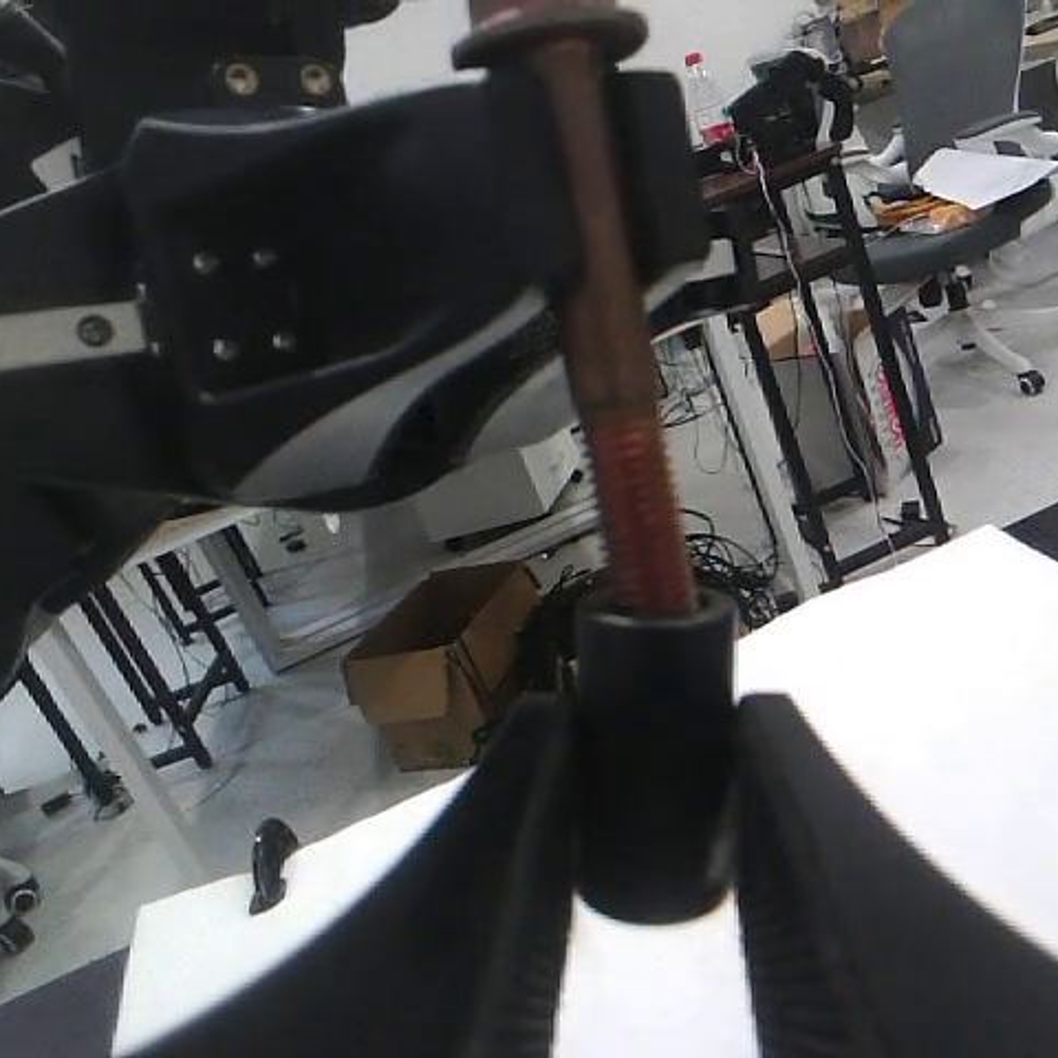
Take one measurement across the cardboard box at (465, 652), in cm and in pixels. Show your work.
Actual size ~ 41.0 cm
Endpoints: (382, 730), (537, 586)
Apparent size = sqrt((537 - 382)**2 + (730 - 586)**2) = 212 px
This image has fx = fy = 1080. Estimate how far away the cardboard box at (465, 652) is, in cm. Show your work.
Distance = focal length * actual size / apparent size = 1080 * 41.0 / 212 = 208.9 cm
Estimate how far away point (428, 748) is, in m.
2.103
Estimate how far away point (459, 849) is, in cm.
8.5
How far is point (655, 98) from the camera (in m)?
0.110
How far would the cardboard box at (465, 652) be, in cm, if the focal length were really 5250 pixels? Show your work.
Distance = focal length * actual size / apparent size = 5250 * 41.0 / 212 = 1015.3 cm
